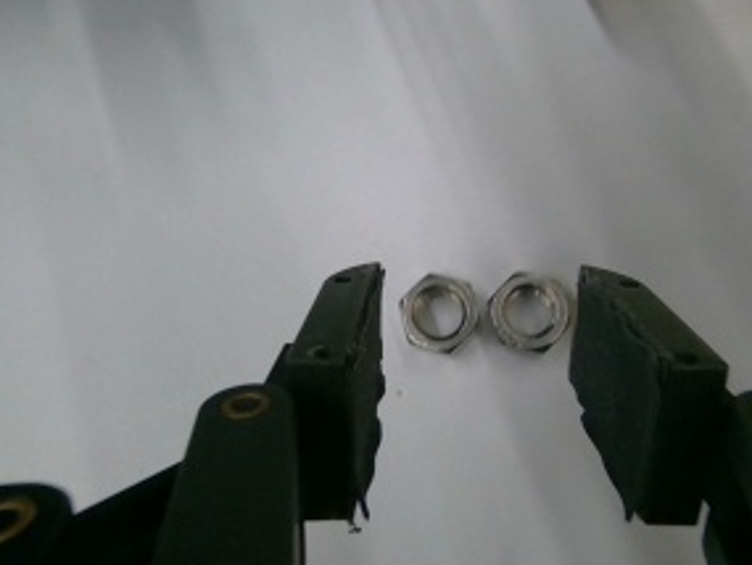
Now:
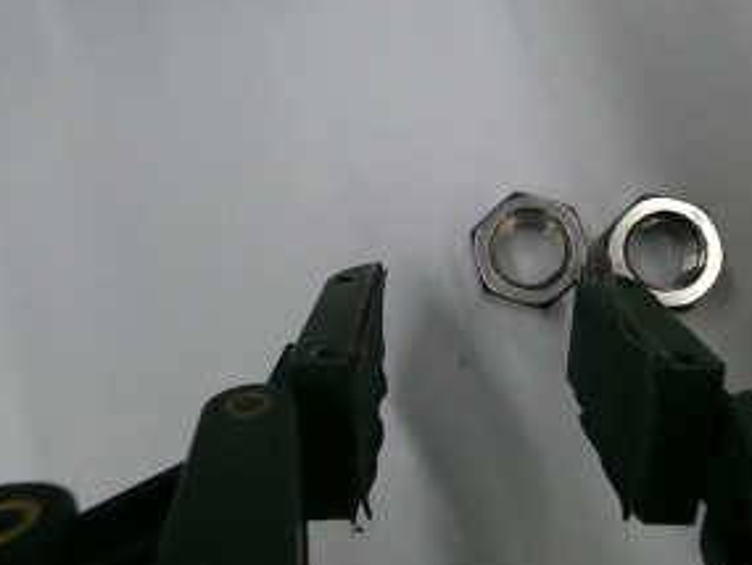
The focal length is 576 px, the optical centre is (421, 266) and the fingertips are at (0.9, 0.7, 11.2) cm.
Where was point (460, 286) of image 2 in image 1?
[396, 337]
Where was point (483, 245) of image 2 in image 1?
[408, 310]
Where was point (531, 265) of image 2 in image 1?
[444, 323]
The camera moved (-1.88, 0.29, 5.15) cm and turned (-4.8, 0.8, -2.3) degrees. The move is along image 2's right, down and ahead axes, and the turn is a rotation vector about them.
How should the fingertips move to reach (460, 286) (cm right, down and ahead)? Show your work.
Match in image 1: (396, 337)
Lens distortion: small
Without the rotation = (396, 337) rotated by (4.8, -0.8, 2.3) degrees = (386, 287)
Shift in x = 386 − 460 = -74 px
Pixels from centre = 386 − 421 = -35 px
Depth = (focal length × move right − pixels from centre × move ahead) ÷ shift = (576 × (-1.88) − (-35) × 5.15) ÷ (-74) = (-1082.88 − (-180.25)) ÷ (-74) = -902.63 ÷ (-74) = 12.2 cm
Right of the camera = (x − centre x) × depth ÷ focal length = (460 − 421) × 12.2 ÷ 576 = 0.8 cm
Down from the camera = (y − centre y) × depth ÷ focal length = (286 − 266) × 12.2 ÷ 576 = 0.4 cm
Offset = (right, down, depth) − fingertips = (0.8, 0.4, 12.2) − (0.9, 0.7, 11.2) = (-0.1, -0.3, 1.0) cm
Between the fingers? maybe
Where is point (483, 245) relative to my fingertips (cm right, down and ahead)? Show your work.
Match in image 1: (408, 310)
Lens distortion: small
Without the rotation = (408, 310) rotated by (4.8, -0.8, 2.3) degrees = (399, 261)
Shift in x = 399 − 483 = -84 px
Pixels from centre = 399 − 421 = -22 px
Depth = (focal length × move right − pixels from centre × move ahead) ÷ shift = (576 × (-1.88) − (-22) × 5.15) ÷ (-84) = (-1082.88 − (-113.3)) ÷ (-84) = -969.58 ÷ (-84) = 11.5 cm
Right of the camera = (x − centre x) × depth ÷ focal length = (483 − 421) × 11.5 ÷ 576 = 1.2 cm
Down from the camera = (y − centre y) × depth ÷ focal length = (245 − 266) × 11.5 ÷ 576 = -0.4 cm
Offset = (right, down, depth) − fingertips = (1.2, -0.4, 11.5) − (0.9, 0.7, 11.2) = (0.3, -1.1, 0.3) cm
Between the fingers? maybe
